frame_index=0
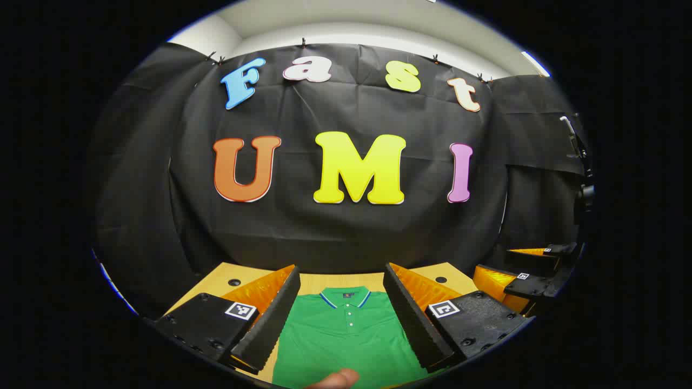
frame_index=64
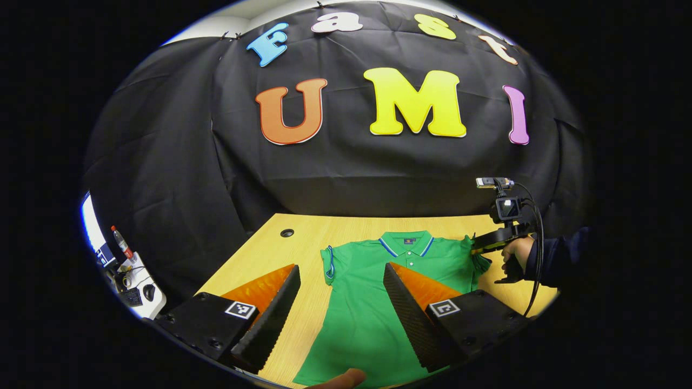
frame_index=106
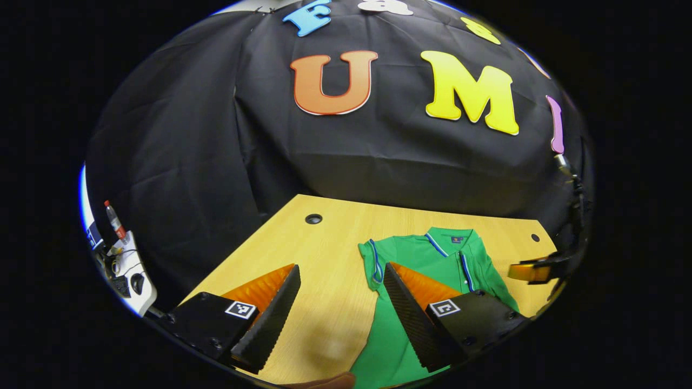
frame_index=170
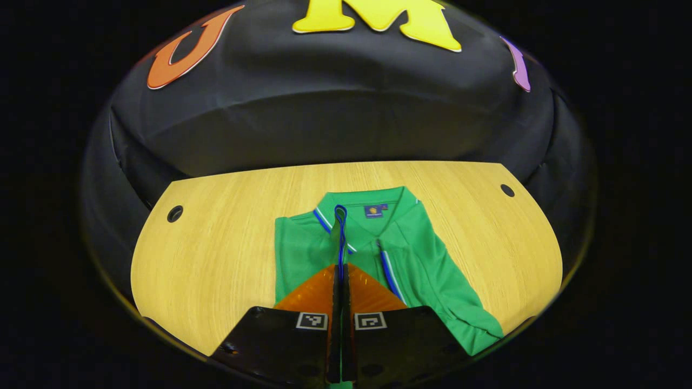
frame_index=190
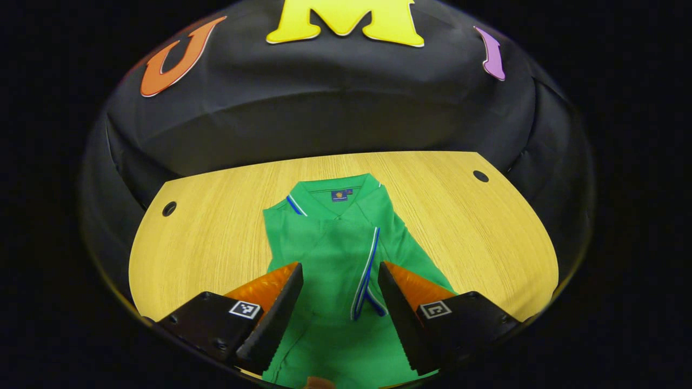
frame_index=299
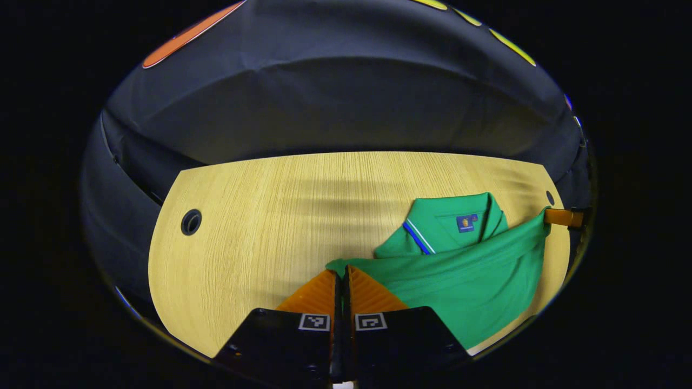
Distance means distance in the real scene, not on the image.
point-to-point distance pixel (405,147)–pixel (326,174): 155 millimetres
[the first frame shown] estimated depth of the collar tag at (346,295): 503 millimetres
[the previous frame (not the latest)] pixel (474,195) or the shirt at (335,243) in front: the shirt at (335,243)
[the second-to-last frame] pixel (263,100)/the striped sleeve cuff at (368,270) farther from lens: pixel (263,100)
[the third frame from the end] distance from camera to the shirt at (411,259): 202 millimetres
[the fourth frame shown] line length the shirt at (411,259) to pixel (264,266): 197 millimetres
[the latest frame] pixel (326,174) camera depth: 283 millimetres
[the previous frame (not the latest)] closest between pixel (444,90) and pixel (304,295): pixel (304,295)
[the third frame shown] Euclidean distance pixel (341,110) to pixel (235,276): 589 millimetres
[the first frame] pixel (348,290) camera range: 528 millimetres
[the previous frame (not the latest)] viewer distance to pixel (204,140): 297 millimetres
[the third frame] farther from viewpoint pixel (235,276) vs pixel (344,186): pixel (344,186)
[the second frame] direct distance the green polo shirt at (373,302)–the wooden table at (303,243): 320 millimetres
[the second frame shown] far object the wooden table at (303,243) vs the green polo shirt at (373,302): the wooden table
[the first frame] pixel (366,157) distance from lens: 613 millimetres
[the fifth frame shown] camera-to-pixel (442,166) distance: 382 millimetres
